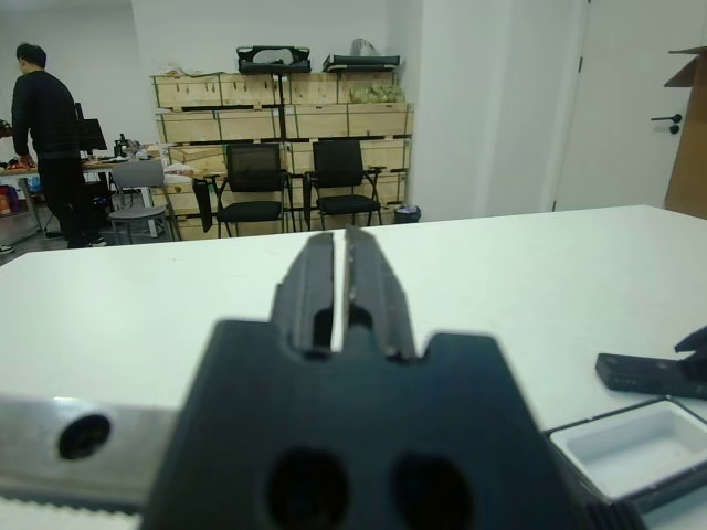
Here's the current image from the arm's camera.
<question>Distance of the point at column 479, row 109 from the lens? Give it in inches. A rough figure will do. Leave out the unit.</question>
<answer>109</answer>
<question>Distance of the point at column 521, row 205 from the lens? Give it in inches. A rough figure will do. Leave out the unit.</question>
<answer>117</answer>
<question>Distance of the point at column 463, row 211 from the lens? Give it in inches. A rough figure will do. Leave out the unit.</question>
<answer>122</answer>
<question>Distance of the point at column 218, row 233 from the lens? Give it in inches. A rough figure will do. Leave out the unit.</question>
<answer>111</answer>
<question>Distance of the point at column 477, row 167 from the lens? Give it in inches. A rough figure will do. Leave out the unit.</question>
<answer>115</answer>
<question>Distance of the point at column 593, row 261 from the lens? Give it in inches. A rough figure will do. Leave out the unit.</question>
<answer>19</answer>
